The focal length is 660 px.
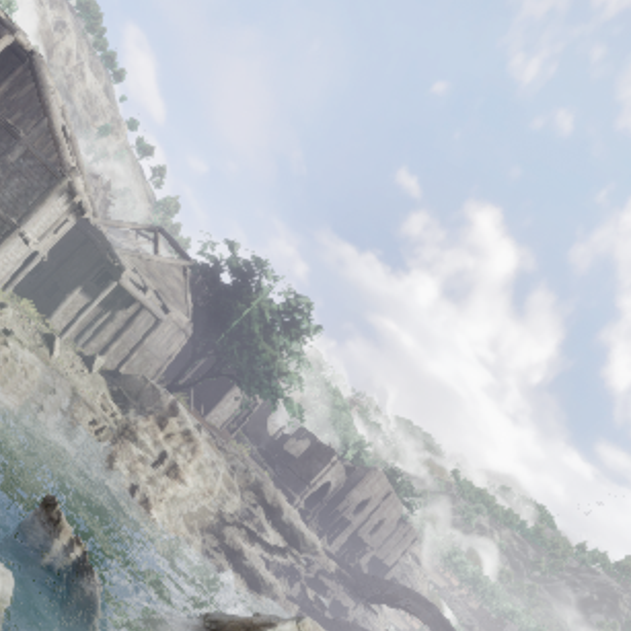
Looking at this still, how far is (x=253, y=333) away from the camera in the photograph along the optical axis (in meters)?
48.5

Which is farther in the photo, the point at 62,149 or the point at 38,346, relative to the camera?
the point at 38,346

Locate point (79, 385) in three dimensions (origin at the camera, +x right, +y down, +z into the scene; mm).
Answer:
(-11774, 3481, 31231)

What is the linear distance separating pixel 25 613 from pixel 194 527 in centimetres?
2129

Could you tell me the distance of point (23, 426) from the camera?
22.7 meters

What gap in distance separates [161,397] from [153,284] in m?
7.79

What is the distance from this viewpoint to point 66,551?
13918 mm

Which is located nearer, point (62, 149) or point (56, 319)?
point (62, 149)

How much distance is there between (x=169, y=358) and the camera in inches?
1681

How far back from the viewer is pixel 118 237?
72558 millimetres

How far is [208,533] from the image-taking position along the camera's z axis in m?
35.7

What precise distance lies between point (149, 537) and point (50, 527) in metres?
12.1

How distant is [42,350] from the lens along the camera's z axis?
1160 inches

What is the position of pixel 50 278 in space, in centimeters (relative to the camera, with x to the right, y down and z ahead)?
(-1526, -207, 3623)

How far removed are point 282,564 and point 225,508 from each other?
6394 millimetres

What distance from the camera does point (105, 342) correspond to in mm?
38331

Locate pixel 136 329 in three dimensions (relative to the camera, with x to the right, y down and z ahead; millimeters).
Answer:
(-11225, 943, 39699)

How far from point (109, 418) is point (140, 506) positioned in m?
5.93

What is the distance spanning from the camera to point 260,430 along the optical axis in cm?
7760

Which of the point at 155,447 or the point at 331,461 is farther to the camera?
the point at 331,461

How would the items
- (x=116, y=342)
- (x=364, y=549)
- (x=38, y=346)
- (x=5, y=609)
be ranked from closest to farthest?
(x=5, y=609)
(x=38, y=346)
(x=116, y=342)
(x=364, y=549)

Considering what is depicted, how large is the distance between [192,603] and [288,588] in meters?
18.7

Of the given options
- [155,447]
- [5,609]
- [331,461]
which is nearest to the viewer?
[5,609]
